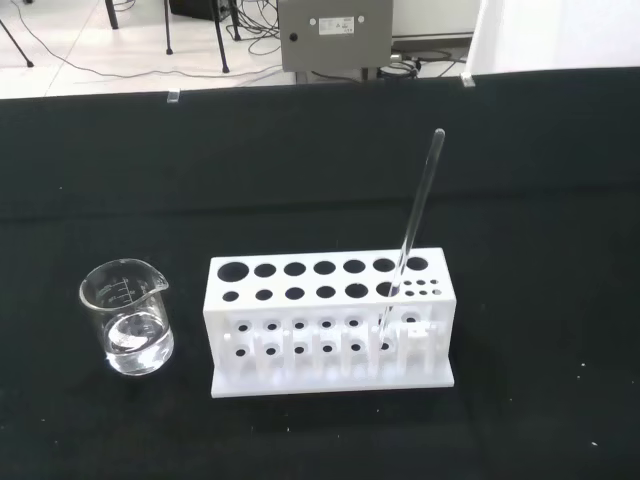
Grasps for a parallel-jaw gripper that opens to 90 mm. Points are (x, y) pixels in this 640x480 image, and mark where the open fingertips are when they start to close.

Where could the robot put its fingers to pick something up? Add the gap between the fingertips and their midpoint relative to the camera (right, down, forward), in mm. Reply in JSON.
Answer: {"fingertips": [[79, 321], [175, 288]], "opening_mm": 90, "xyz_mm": [-184, 60, 582]}

